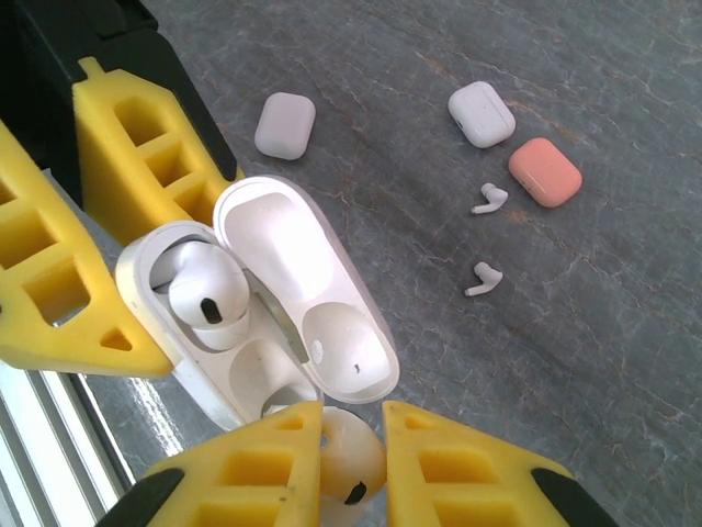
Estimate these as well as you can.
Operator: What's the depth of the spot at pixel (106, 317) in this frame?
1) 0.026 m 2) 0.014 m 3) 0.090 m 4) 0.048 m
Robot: 3)
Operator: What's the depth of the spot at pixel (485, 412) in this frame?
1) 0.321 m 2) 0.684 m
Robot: 1)
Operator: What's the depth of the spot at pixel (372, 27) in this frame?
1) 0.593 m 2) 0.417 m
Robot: 2)
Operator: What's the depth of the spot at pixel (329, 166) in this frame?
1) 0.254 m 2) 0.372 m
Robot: 2)
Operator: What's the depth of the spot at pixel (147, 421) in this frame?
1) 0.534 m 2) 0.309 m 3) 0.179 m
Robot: 2)
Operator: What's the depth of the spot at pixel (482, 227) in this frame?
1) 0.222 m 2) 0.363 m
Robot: 2)
